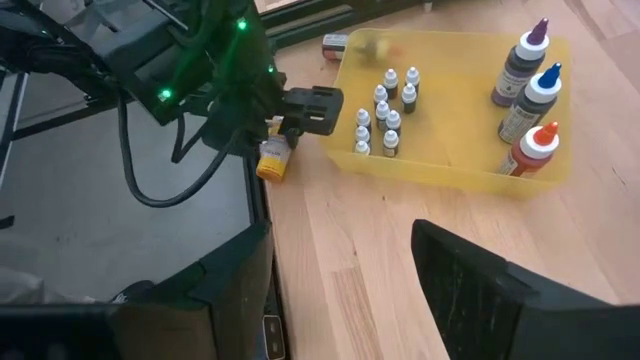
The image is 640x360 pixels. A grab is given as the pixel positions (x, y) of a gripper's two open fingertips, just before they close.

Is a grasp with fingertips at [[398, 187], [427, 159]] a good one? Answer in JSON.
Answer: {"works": true}

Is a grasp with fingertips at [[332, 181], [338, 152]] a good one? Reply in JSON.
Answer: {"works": false, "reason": "off_balance"}

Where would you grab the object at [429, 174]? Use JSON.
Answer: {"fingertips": [[424, 160], [424, 191]]}

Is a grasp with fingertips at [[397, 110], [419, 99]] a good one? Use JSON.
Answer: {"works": true}

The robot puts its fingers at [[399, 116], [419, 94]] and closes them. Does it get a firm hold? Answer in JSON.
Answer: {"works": true}

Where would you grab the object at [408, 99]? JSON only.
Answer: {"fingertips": [[394, 104], [423, 104]]}

